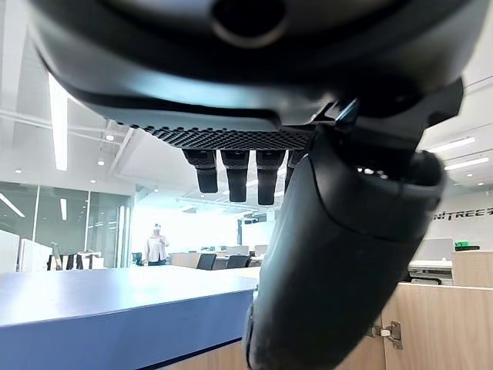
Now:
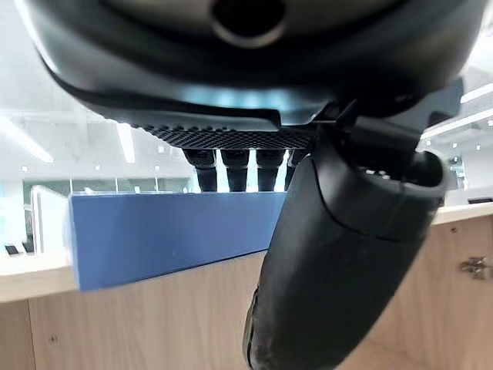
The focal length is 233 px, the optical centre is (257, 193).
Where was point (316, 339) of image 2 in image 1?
on the gripper
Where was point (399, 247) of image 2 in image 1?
on the gripper
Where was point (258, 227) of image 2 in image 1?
[163, 326]
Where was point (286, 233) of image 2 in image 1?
on the gripper
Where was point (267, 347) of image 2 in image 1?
on the gripper
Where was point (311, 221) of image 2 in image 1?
on the gripper
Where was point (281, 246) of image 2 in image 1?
on the gripper
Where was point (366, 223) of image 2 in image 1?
on the gripper
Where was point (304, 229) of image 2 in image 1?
on the gripper
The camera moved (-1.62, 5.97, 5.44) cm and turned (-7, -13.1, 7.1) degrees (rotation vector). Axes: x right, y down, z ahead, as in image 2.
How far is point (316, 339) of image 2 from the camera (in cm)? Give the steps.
In image 1: it moves with the camera, so can't triangulate
Depth by eye ≈ 7.1 cm
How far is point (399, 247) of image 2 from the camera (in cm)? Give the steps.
In image 1: it moves with the camera, so can't triangulate
Depth by eye ≈ 5.5 cm
